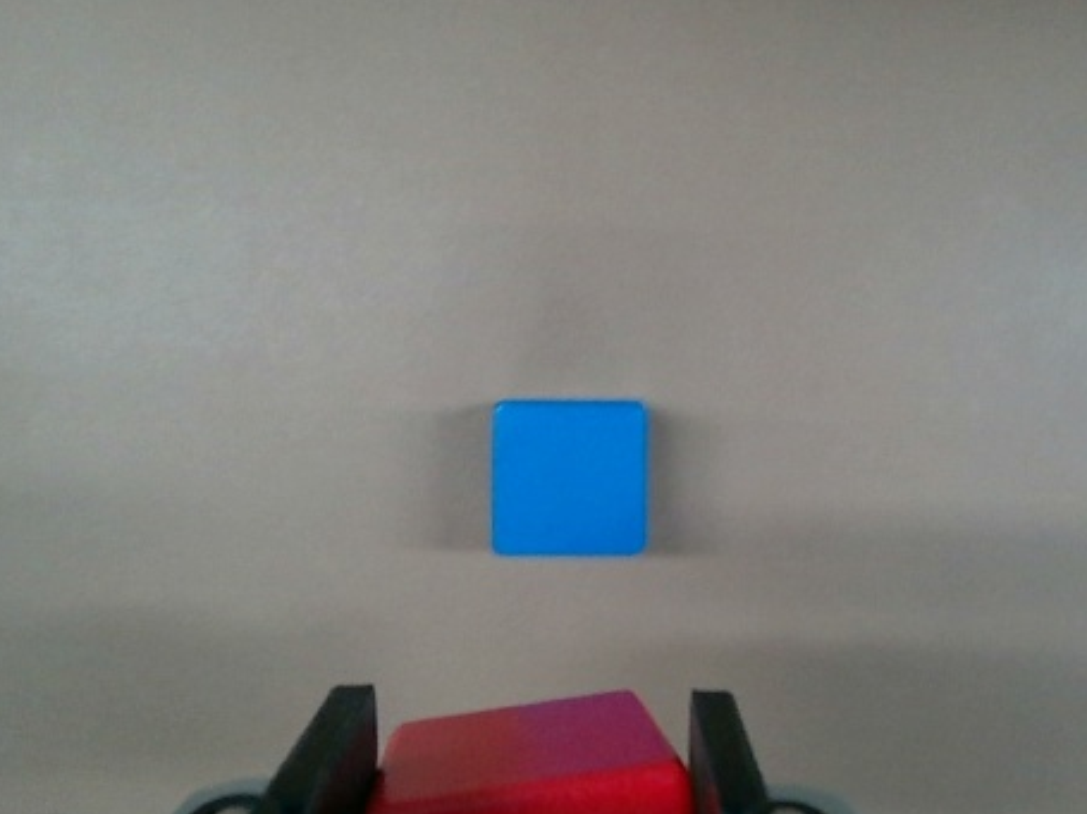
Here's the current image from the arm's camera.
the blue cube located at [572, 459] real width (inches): 1.9
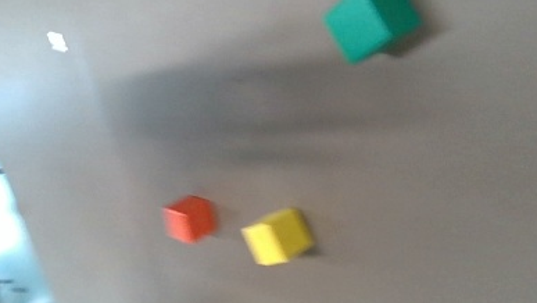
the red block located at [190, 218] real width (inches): 2.9
